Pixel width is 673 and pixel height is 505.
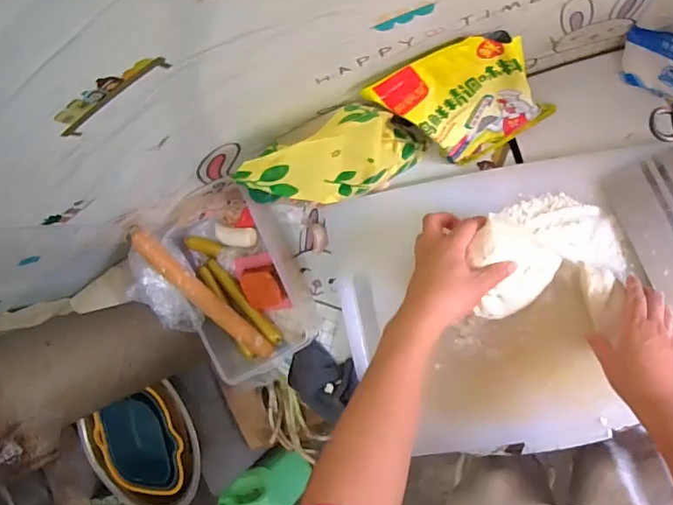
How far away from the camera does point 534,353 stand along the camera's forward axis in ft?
1.84

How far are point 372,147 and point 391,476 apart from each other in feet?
0.91

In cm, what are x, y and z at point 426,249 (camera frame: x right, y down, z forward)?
(8.6, -0.2, 51.4)

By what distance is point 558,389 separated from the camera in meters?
0.55

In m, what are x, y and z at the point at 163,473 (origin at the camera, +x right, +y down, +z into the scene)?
(-0.395, 0.435, 1.040)

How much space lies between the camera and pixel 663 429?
0.38 metres

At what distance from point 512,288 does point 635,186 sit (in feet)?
0.58

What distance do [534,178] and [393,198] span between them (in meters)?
0.16

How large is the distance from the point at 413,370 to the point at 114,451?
0.94 m

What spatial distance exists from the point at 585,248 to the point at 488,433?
0.811 feet

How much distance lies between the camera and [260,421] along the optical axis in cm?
125.1

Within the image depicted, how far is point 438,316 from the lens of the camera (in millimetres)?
449

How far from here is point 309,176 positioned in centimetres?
50.5

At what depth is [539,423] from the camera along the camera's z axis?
1.859 feet

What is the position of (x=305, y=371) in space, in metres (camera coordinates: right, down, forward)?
(-0.041, 0.142, 0.653)

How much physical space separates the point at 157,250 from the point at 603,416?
0.56 m

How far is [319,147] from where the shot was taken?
1.566 feet

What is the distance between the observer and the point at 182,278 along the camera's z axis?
64.0 centimetres
